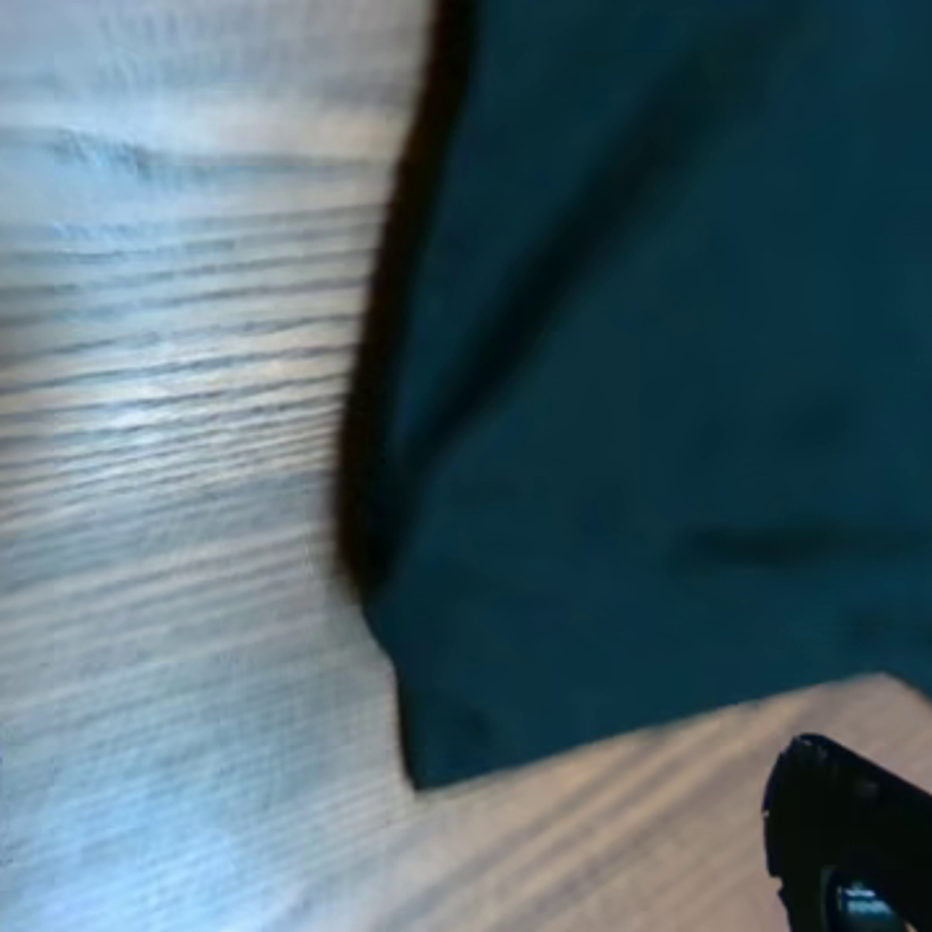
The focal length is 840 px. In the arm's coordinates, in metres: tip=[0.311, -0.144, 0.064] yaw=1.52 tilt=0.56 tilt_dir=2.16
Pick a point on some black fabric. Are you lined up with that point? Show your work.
Black fabric: at (796, 428)
Where the gripper would land: (208, 594)
Offset right in the picture ≈ 0.160 m
Offset up in the picture ≈ 0.028 m
Picture right, in the arm's axes = (cos(yaw), sin(yaw)) = (cos(1.52), sin(1.52)) = (0.051, 0.999)
Picture up, in the arm's axes = (-sin(yaw), cos(yaw)) = (-0.999, 0.051)
Move = offset right × picture right + offset up × picture up = 0.160 × (0.051, 0.999) + 0.028 × (-0.999, 0.051) = (-0.020, 0.161) m
New position = tip + move = (0.311, -0.144) + (-0.020, 0.161) = (0.291, 0.017) m
Distance to move = √((-0.020)² + 0.161²) = 0.162 m
Lined up (within 0.02 m)? 0.162 ≥ 0.02, so no
